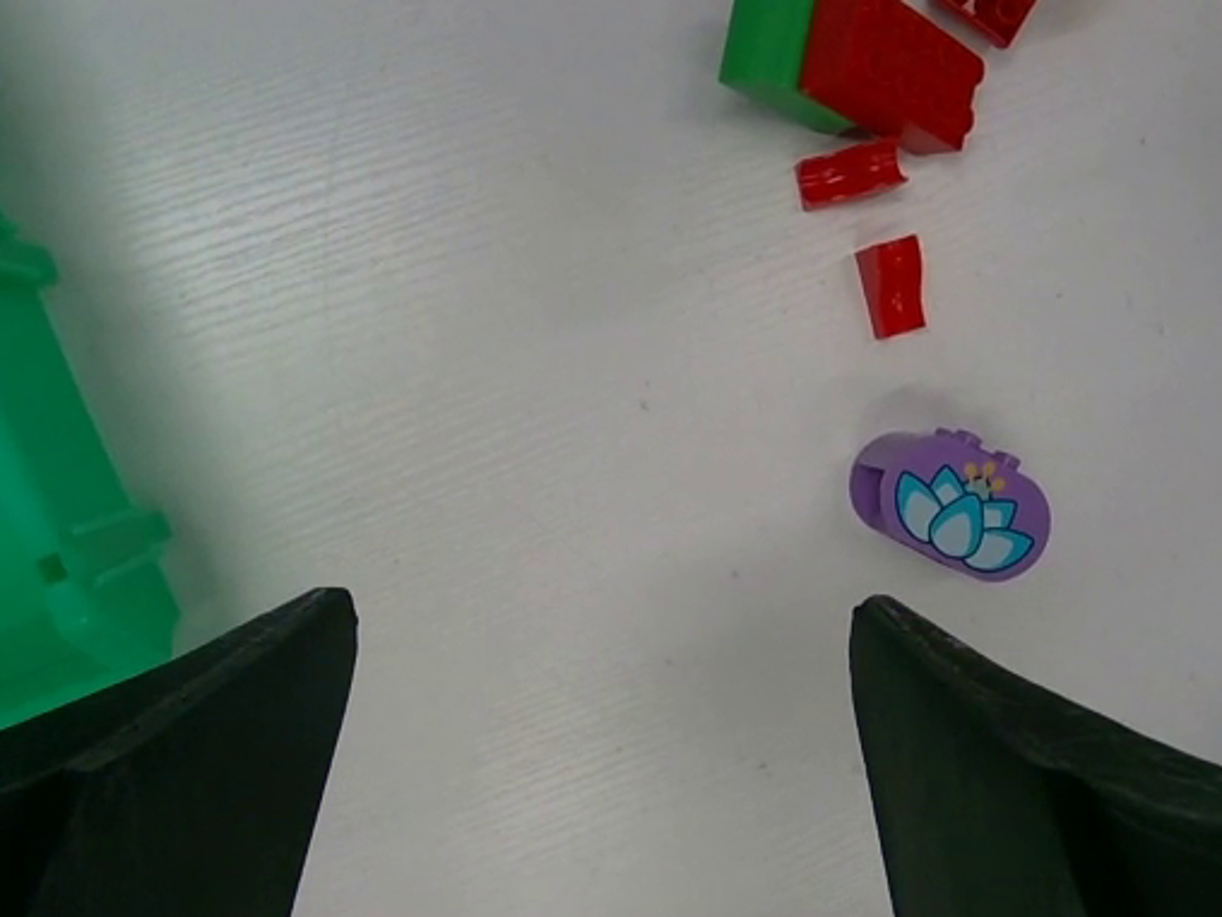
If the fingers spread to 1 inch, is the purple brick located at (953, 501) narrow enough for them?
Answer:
no
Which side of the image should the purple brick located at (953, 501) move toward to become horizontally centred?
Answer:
left
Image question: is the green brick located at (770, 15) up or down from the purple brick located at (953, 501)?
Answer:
up
